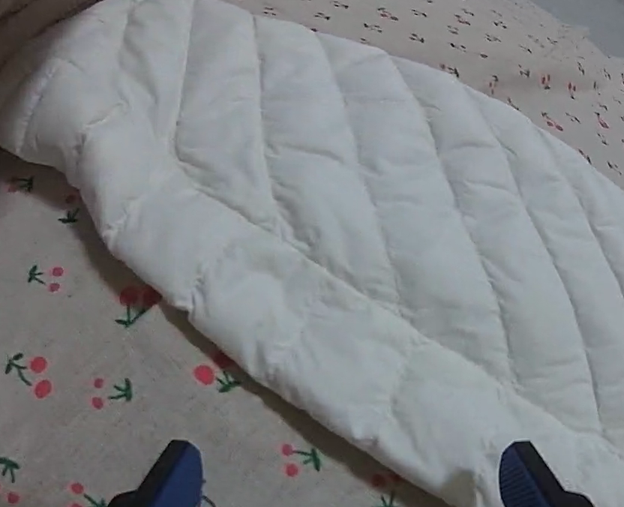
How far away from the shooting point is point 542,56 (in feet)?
1.116

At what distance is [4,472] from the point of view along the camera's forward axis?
10.6cm

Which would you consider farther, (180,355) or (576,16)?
(576,16)

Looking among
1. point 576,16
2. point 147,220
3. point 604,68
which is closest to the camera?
point 147,220

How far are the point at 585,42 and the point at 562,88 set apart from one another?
188 mm

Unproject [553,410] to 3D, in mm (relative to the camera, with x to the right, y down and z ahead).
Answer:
(87, 54, 144)

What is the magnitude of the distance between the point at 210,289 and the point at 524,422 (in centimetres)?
11.0

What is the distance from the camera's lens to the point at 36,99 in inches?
6.17

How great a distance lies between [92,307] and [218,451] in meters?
0.064

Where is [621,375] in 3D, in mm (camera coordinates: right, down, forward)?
(128, 46, 155)

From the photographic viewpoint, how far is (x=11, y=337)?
0.130 meters

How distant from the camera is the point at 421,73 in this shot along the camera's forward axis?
226 mm

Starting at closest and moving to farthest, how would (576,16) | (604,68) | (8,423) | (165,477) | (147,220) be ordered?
(165,477)
(8,423)
(147,220)
(604,68)
(576,16)

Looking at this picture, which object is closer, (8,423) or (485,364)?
(8,423)

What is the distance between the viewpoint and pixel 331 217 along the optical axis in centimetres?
16.2

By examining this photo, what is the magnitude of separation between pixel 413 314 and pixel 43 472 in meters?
0.130

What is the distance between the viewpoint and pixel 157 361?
0.137 metres

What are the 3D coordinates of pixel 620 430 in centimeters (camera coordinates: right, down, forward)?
(12.2, 6.6, 14.3)

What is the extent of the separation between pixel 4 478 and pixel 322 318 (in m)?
0.114

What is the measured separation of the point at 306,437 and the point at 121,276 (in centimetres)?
8.3

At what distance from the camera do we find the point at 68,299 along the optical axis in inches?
5.60

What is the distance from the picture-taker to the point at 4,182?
0.540 ft
